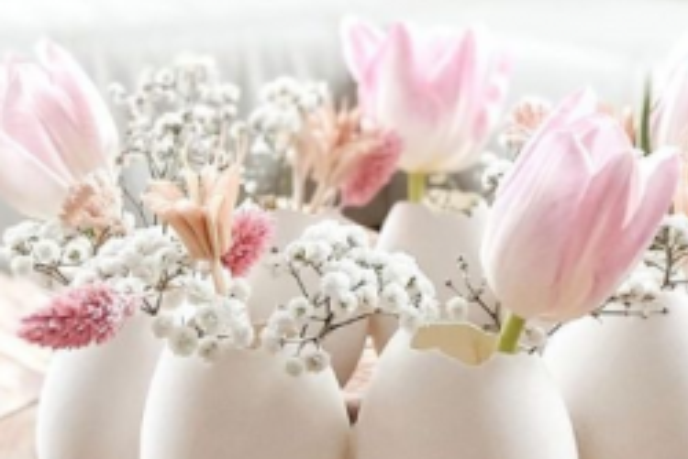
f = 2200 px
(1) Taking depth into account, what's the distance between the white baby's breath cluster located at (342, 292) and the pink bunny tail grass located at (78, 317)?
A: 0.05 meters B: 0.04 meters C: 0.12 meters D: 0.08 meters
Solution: A: 0.05 meters
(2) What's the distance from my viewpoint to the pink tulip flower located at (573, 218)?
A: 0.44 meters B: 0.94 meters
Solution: A: 0.44 meters
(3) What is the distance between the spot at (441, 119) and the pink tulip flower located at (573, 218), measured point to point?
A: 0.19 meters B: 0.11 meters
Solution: B: 0.11 meters
